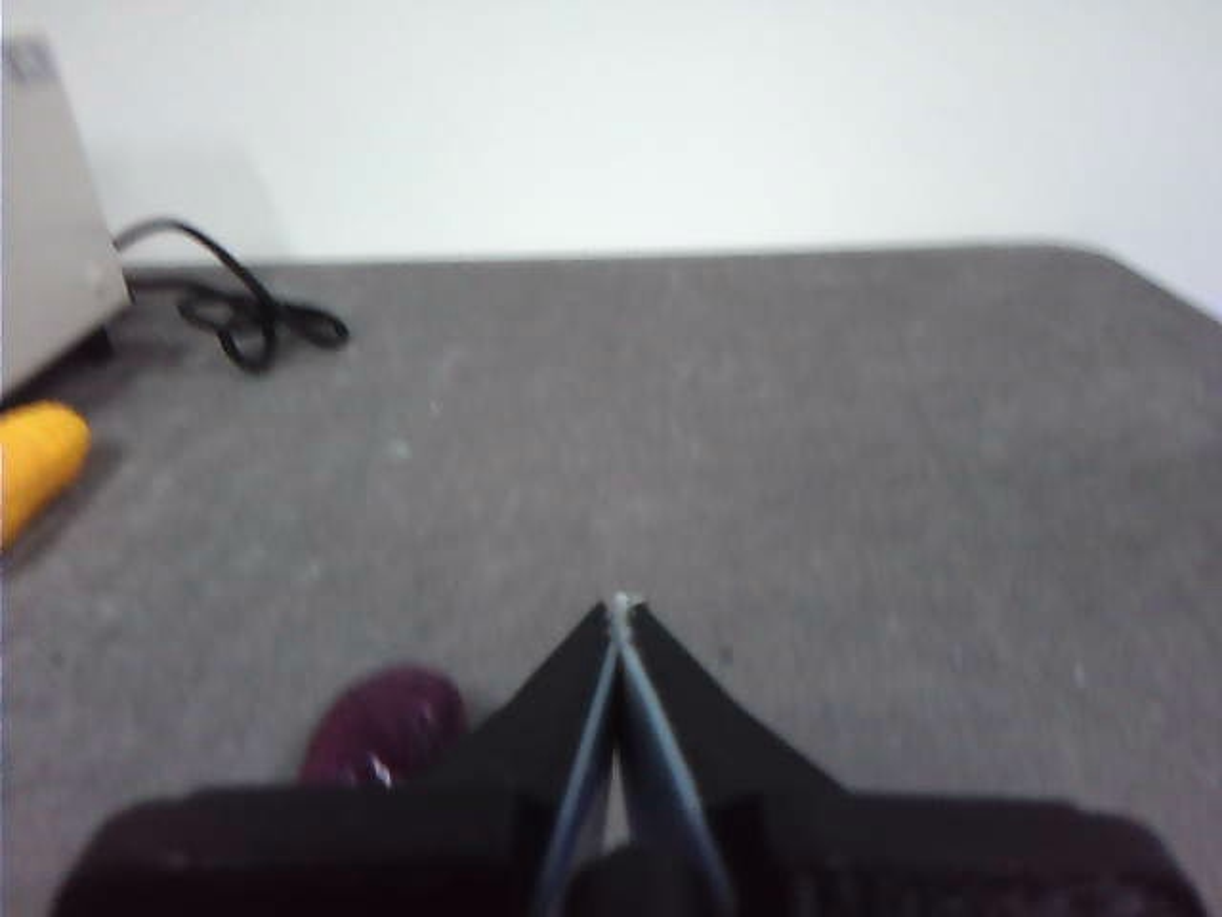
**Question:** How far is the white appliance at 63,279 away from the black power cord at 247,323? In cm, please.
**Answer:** 10.1 cm

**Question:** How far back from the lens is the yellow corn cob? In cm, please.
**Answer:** 40.6 cm

